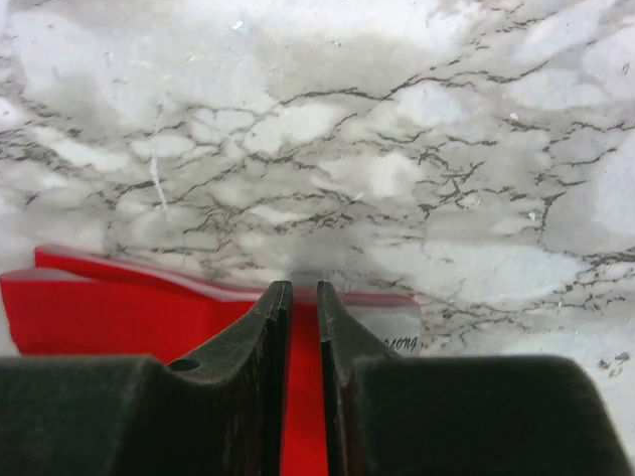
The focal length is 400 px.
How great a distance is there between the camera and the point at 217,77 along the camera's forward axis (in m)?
0.14

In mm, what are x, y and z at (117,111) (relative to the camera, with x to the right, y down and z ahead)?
(-74, -47, 145)

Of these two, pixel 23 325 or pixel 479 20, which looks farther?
pixel 23 325

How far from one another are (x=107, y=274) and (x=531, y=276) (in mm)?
165

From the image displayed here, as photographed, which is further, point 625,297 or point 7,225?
point 7,225

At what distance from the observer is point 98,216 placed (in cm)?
15.9

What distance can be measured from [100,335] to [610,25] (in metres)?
0.21

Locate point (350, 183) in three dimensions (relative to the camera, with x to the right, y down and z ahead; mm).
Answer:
(12, -20, 142)

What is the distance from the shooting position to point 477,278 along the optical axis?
0.15 metres

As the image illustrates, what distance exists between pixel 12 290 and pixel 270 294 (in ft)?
0.36

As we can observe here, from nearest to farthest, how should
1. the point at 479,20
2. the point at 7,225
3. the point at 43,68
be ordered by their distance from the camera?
the point at 479,20 < the point at 43,68 < the point at 7,225

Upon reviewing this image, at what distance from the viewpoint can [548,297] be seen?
0.481ft

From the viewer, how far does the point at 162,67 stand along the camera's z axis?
0.452ft

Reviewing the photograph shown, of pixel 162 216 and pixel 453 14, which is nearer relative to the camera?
pixel 453 14

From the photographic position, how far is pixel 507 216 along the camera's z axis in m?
0.14

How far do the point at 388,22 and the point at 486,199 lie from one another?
68 mm

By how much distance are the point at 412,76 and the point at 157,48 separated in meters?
0.09

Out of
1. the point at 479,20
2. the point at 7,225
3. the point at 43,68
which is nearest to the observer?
the point at 479,20

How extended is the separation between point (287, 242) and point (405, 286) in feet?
0.16

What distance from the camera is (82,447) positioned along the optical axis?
2.9 cm

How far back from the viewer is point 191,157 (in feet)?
0.48

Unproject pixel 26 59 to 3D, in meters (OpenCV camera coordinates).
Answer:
(-0.105, -0.065, 0.143)

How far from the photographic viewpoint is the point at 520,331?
15.2 cm
